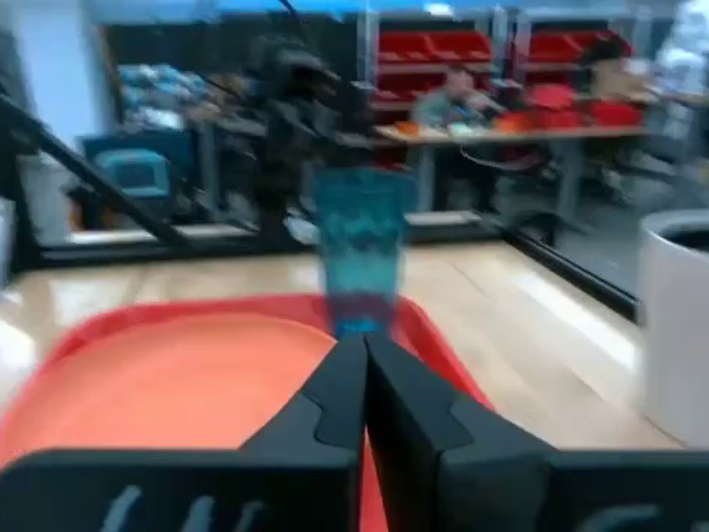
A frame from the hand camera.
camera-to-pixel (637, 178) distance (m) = 3.83
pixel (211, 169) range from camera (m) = 2.57
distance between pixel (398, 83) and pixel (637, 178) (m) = 1.98
